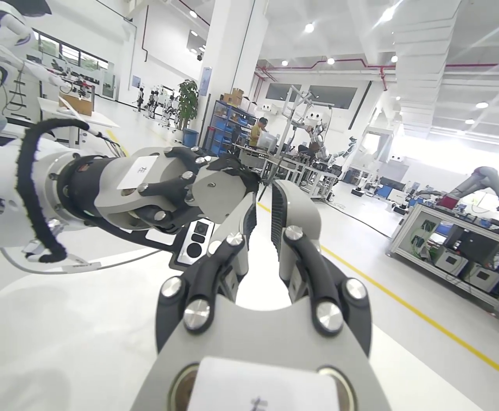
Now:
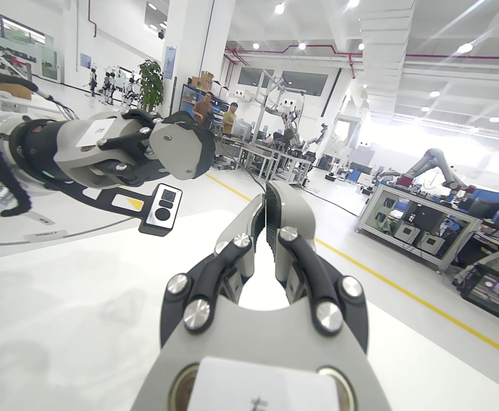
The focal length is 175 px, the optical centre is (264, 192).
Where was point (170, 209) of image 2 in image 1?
[201, 244]
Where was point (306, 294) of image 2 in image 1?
on the gripper
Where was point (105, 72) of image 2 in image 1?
[151, 90]
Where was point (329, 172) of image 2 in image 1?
[356, 187]
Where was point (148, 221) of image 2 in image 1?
[179, 259]
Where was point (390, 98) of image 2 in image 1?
[427, 110]
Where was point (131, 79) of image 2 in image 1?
[172, 96]
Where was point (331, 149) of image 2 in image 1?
[358, 162]
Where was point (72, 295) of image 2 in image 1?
[101, 317]
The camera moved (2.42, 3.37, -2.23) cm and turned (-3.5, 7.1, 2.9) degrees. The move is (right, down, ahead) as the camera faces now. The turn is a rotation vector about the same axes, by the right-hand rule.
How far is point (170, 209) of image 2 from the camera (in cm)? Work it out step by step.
Match in image 1: (201, 244)
Lens distortion: small
With the camera's turn undone = (201, 244) rotated by (3.5, -7.1, -2.9) degrees = (179, 239)
Disparity in y = 239 − 209 = 30 px
Pixels from centre = 239 − 192 = 47 px
Depth = (focal length × move down − pixels from centre × move ahead) ÷ disparity = (175 × 3.37 − 47 × (-2.23)) ÷ 30 = (589.75 − (-104.81)) ÷ 30 = 694.56 ÷ 30 = 23.2 cm
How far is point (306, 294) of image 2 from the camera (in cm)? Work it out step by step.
Match in image 1: it moves with the camera, so can't triangulate
Depth ≈ 6.7 cm
